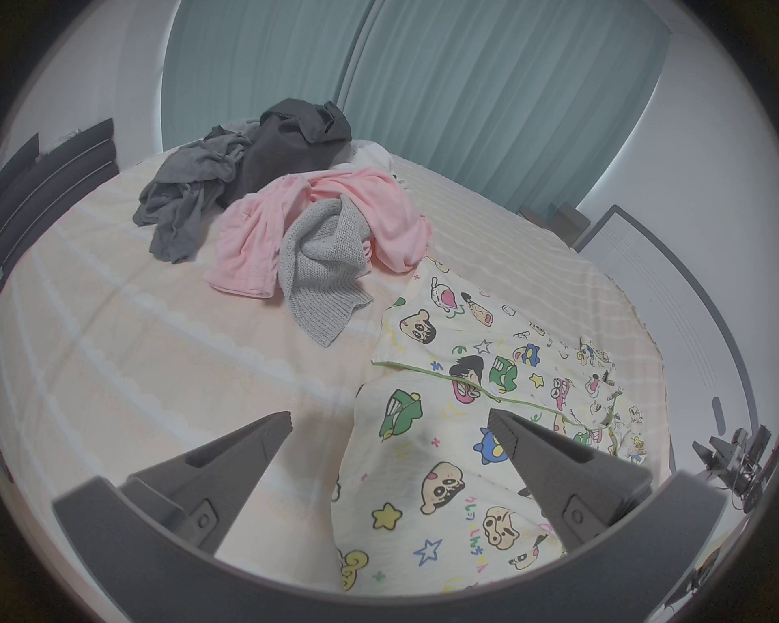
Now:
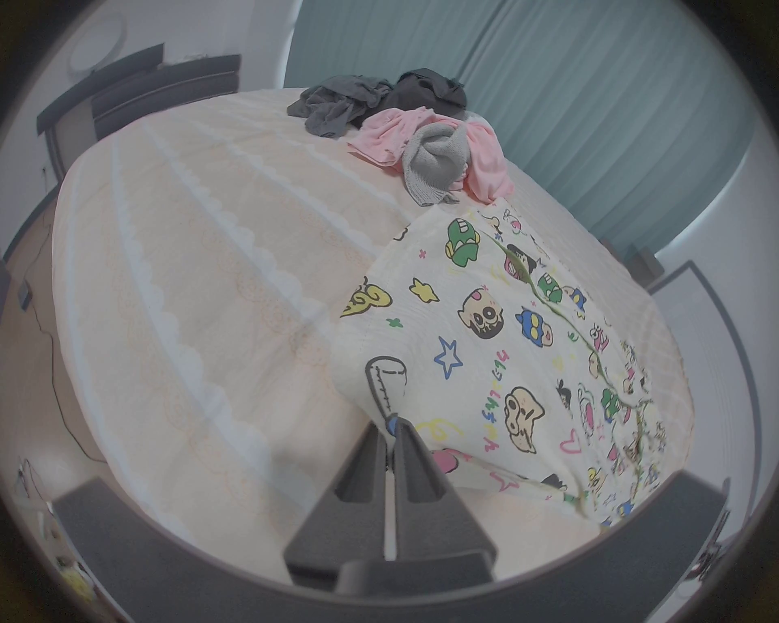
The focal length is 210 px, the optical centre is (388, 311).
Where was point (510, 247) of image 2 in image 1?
[453, 368]
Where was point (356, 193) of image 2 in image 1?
[239, 386]
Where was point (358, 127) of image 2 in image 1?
[223, 210]
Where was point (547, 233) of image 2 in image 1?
[477, 259]
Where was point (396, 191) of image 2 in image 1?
[288, 344]
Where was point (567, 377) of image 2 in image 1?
hidden
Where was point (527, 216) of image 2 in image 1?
[452, 251]
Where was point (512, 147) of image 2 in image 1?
[411, 144]
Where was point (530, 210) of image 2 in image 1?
[451, 234]
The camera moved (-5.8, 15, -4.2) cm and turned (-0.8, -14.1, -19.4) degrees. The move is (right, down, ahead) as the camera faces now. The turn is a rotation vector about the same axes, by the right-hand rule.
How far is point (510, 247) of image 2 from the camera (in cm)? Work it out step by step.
In image 1: (453, 368)
Lens distortion: too large to triangulate
Depth by eye ≈ 22.1 cm
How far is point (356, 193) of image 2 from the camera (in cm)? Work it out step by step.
In image 1: (239, 386)
Lens distortion: too large to triangulate
Depth by eye ≈ 21.0 cm
